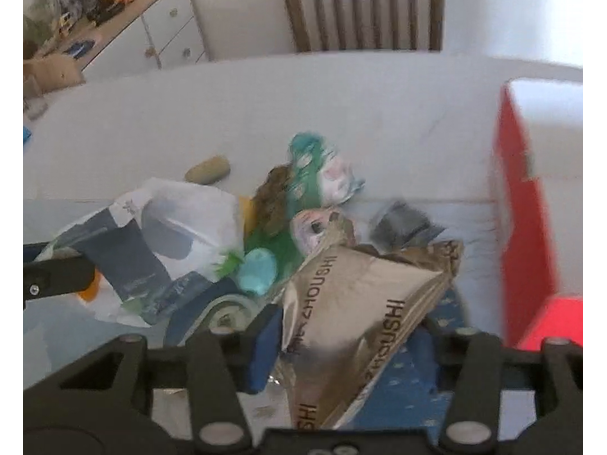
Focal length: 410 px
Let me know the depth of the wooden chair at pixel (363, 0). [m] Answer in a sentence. The camera depth at the wooden chair at pixel (363, 0) is 1.013 meters.
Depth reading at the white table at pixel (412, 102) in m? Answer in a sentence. The white table at pixel (412, 102) sits 0.459 meters from the camera.
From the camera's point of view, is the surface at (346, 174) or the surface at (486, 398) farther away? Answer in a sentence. Of the surface at (486, 398) and the surface at (346, 174), the one sitting further away is the surface at (346, 174).
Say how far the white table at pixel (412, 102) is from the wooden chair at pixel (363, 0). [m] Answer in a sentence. From the white table at pixel (412, 102) to the wooden chair at pixel (363, 0) it is 0.729 meters.
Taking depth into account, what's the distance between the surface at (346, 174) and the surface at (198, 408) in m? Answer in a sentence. In the real scene, the surface at (346, 174) and the surface at (198, 408) are separated by 0.317 meters, point to point.
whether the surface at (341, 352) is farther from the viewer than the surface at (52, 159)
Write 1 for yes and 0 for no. 0
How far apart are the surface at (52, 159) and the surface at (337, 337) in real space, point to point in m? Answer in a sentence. Measured in 3D, the distance from the surface at (52, 159) to the surface at (337, 337) is 0.597 meters.
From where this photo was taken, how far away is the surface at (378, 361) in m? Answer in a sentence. The picture puts the surface at (378, 361) at a depth of 0.112 meters.
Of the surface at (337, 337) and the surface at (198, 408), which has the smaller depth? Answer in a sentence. Of the surface at (337, 337) and the surface at (198, 408), nearest the camera position is the surface at (198, 408).
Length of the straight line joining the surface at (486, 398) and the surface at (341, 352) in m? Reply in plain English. Straight-line distance, the surface at (486, 398) to the surface at (341, 352): 0.058 meters.
